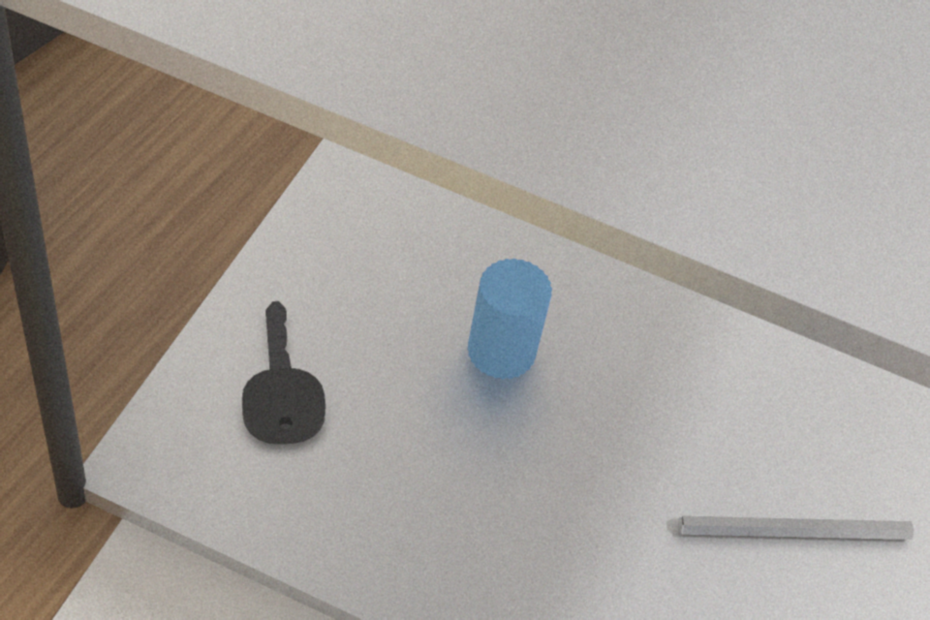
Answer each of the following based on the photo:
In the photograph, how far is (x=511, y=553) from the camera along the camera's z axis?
40.4 centimetres

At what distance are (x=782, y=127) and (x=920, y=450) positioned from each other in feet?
0.686

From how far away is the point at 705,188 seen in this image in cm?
24.9

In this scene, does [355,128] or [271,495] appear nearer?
[355,128]

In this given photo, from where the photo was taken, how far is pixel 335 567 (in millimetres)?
396

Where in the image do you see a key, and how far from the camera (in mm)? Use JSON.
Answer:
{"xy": [282, 391], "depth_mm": 423}

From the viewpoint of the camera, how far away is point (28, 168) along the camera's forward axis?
302 millimetres

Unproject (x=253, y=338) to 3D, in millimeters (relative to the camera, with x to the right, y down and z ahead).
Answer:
(-62, 8, 437)

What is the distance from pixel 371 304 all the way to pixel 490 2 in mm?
189

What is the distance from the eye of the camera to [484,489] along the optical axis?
415 mm

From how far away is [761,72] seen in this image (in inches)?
10.57

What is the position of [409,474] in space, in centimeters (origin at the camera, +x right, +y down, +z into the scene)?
(-1.5, 4.6, 41.5)

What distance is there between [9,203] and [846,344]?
0.560ft

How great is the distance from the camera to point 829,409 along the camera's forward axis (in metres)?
0.445

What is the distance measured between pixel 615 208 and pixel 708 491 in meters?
0.196

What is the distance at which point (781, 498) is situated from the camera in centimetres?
42.4

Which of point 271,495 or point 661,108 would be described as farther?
point 271,495

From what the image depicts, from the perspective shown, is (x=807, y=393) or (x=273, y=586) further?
(x=807, y=393)
